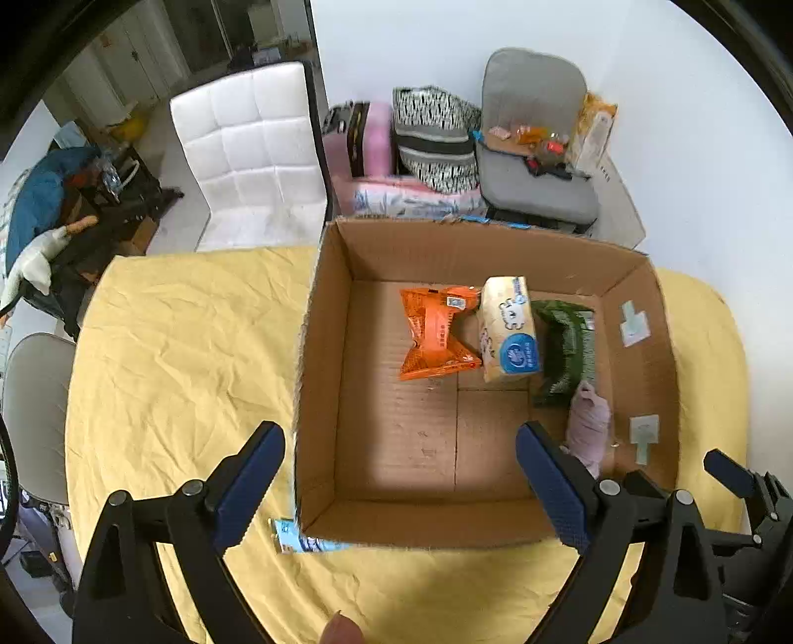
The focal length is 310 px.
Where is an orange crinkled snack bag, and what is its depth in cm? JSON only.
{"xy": [436, 332], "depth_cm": 26.5}
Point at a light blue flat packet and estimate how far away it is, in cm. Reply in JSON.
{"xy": [303, 543], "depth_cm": 23.7}
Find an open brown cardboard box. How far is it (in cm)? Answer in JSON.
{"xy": [317, 377], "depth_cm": 23.0}
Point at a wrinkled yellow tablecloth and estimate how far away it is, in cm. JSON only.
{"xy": [189, 347], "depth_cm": 31.0}
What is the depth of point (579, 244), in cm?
24.4
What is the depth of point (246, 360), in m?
0.307
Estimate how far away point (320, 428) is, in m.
0.235
